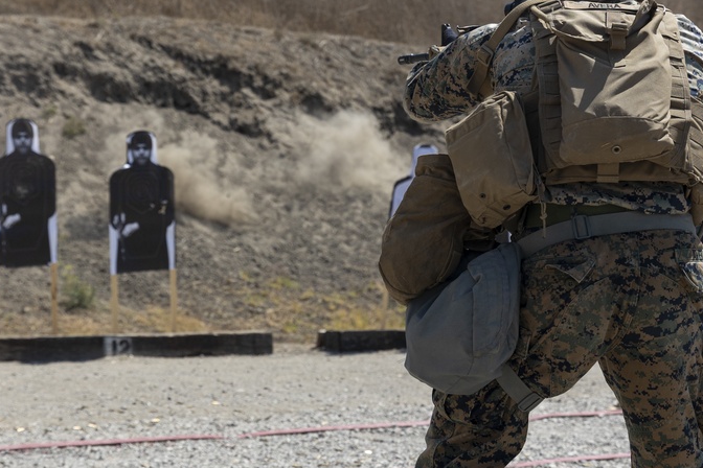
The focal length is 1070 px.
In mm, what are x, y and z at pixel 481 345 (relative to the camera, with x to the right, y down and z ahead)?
(324, 277, 2655)

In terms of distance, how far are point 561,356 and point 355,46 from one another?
531 inches

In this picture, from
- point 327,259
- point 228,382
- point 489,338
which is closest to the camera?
point 489,338

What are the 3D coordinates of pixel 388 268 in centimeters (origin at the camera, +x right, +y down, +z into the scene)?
(10, 9, 283)

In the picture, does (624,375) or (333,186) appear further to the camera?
(333,186)

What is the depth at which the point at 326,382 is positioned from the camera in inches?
296

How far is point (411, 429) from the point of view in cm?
585

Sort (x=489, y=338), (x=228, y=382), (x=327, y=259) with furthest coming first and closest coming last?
1. (x=327, y=259)
2. (x=228, y=382)
3. (x=489, y=338)

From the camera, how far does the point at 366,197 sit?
13.4m

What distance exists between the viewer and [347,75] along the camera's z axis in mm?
15282

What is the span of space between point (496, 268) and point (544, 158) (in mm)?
310

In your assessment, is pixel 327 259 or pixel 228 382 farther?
pixel 327 259

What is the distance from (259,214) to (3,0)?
554 cm

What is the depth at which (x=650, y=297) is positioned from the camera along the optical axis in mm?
2755

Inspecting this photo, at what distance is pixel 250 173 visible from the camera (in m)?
13.4

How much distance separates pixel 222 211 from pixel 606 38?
9.97m

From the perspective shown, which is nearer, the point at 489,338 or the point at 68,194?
the point at 489,338

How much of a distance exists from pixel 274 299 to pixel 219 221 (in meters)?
1.63

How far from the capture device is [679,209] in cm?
283

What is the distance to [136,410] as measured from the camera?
6.39 meters

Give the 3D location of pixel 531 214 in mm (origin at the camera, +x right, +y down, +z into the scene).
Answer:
(482, -52, 2847)

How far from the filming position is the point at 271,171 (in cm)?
1354

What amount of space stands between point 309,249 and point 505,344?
9632mm
